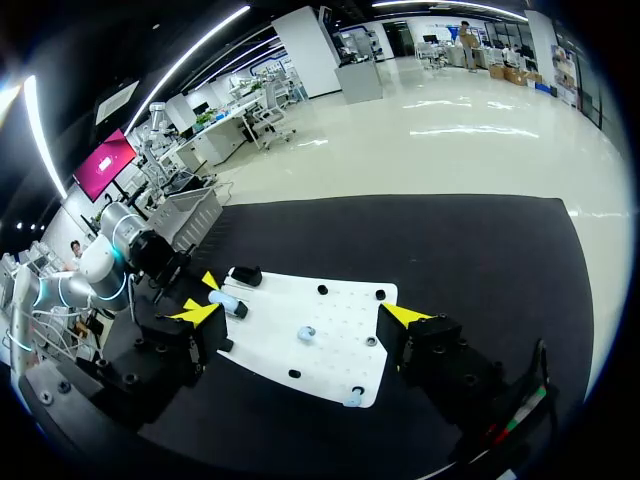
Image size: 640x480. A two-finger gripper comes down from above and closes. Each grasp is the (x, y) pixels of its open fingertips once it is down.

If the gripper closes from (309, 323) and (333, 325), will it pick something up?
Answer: No

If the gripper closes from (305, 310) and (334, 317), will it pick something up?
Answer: No

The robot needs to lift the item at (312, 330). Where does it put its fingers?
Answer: [[299, 356], [321, 313]]

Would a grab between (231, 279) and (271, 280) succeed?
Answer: Yes

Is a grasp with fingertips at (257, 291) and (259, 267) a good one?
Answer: Yes

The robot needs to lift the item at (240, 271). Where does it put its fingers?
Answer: [[243, 293], [250, 265]]

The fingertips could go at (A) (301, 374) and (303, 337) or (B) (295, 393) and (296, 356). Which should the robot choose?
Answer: B

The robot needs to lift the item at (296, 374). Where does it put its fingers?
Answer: [[295, 386], [296, 363]]

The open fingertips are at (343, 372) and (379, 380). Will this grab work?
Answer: No

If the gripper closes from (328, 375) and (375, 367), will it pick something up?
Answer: No

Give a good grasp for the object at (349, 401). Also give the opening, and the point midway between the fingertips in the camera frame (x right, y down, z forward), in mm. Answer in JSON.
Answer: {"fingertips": [[334, 395], [372, 404]], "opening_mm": 45, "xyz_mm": [49, 181, 174]}

